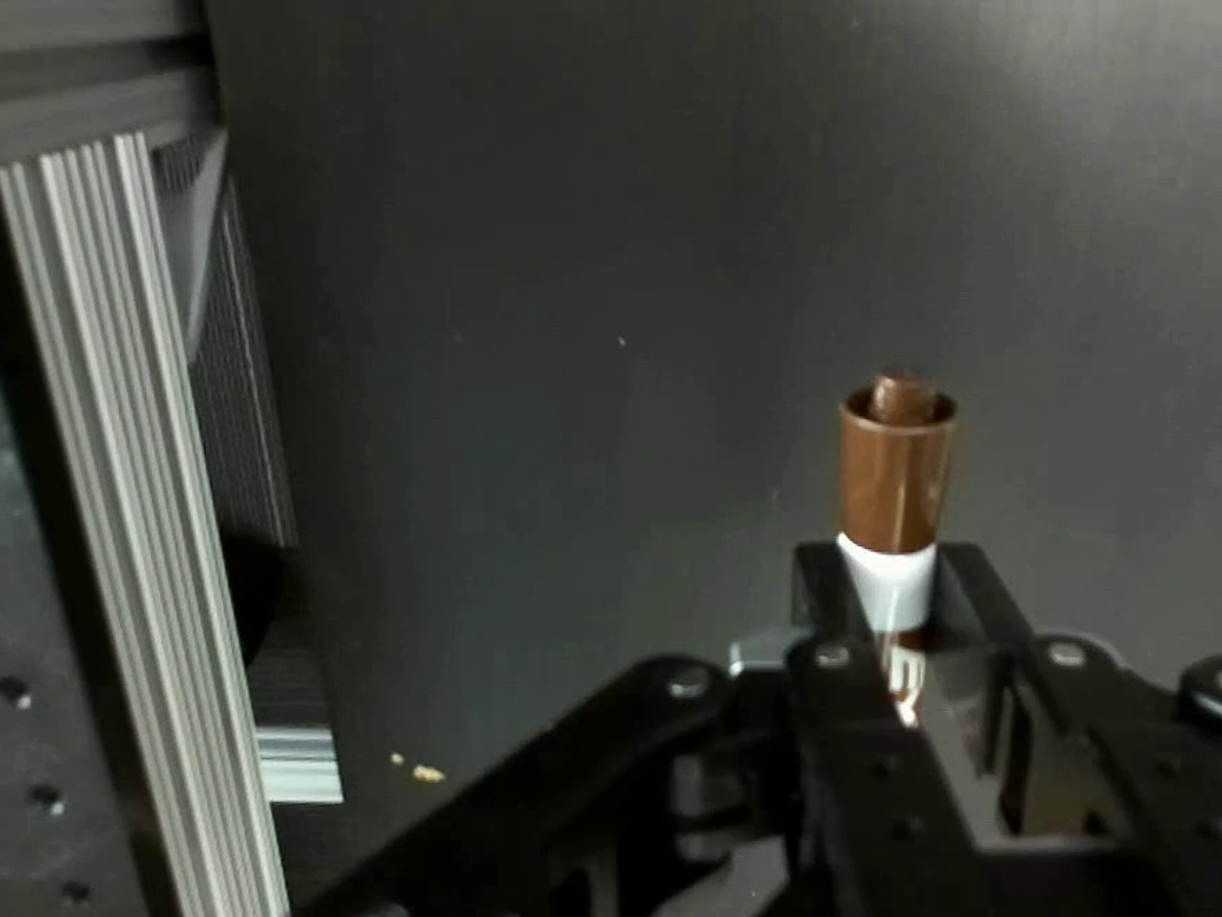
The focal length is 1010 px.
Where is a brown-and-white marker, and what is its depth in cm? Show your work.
Location: (899, 417)
Edge pixels: (837, 540), (935, 552)
Span in pixels = sqrt((935 - 837)**2 + (552 - 540)**2) = 99 px
True span ~ 1.6 cm
Distance from the camera = focal length * true span / span in pixels = 1010 * 1.6 / 99 = 16.3 cm
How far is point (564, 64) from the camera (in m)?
0.216
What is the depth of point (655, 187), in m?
0.228
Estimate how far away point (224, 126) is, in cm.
23.3
